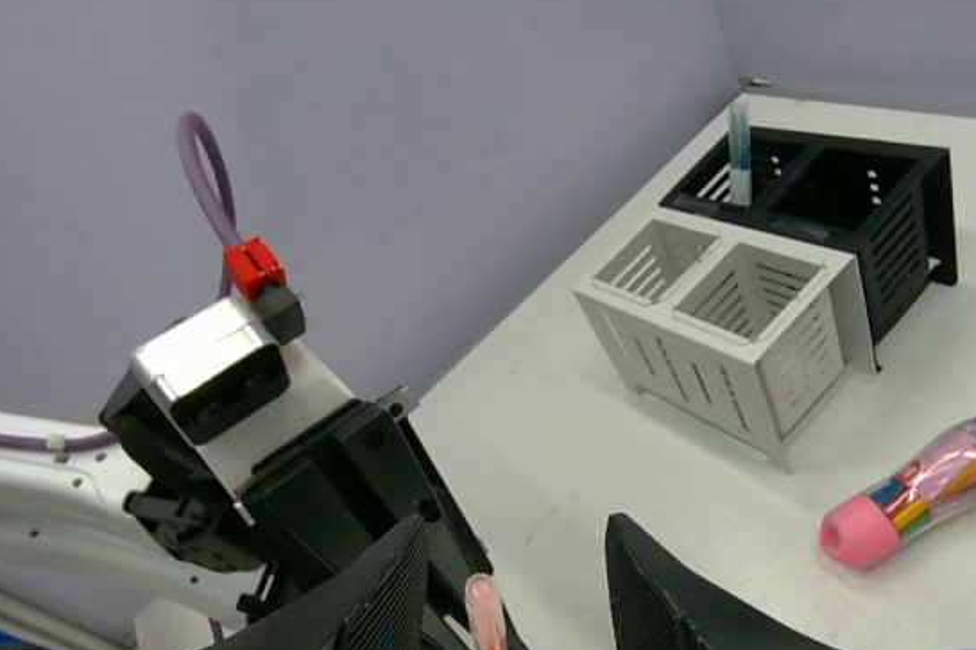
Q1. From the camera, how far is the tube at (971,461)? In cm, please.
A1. Looks like 43.3 cm.

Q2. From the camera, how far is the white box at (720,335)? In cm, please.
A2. Looks like 47.0 cm.

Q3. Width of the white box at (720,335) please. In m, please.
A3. Approximately 0.205 m.

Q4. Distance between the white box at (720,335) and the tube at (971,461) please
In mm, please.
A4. I get 172 mm.

